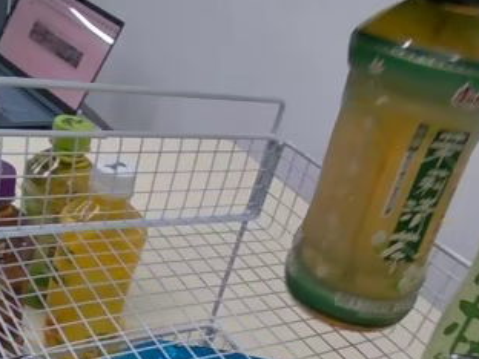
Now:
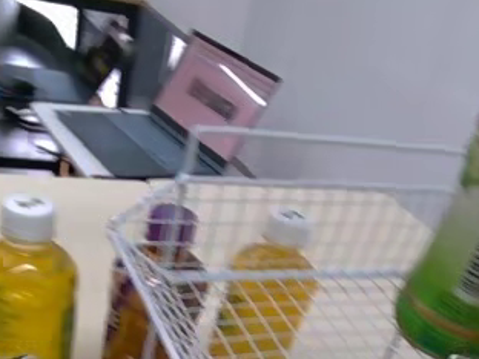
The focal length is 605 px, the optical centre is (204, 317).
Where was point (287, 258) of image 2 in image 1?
[115, 208]
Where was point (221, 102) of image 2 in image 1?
[65, 46]
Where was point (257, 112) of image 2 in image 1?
[101, 58]
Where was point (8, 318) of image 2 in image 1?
out of view
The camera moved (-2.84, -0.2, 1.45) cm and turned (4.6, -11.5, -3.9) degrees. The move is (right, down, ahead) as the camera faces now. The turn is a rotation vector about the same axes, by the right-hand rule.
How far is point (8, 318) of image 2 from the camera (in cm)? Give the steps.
Match in image 1: out of view, so can't triangulate
Depth by eye ≈ 34.0 cm
